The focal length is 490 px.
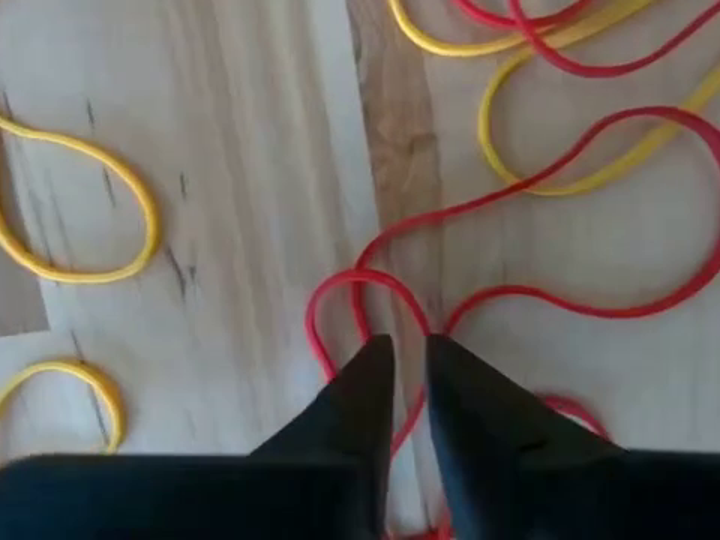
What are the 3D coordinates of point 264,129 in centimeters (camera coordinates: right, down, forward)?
(-2.2, -3.2, 11.2)

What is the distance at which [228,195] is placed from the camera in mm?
115

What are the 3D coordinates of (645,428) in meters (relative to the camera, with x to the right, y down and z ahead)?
(0.068, 0.038, 0.113)

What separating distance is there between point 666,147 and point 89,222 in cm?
13.4

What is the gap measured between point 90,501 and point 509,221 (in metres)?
0.095

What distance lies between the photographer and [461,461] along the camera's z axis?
7.8 centimetres

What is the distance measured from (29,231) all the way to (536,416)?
12.3 cm

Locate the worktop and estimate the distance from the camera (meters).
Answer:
[231,179], 0.114 meters

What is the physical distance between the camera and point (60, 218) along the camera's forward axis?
0.120 meters

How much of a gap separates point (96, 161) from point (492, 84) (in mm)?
93

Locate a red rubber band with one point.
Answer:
(609, 311)

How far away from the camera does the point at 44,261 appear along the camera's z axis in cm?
12.2

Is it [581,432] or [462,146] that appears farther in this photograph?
[462,146]

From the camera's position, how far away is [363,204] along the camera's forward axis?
0.368 ft

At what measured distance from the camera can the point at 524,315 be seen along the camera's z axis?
11.2 cm

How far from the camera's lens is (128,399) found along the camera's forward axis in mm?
126

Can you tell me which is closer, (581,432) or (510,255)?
(581,432)

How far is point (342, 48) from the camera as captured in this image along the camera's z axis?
10.8 centimetres

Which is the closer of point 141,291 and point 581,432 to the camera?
point 581,432
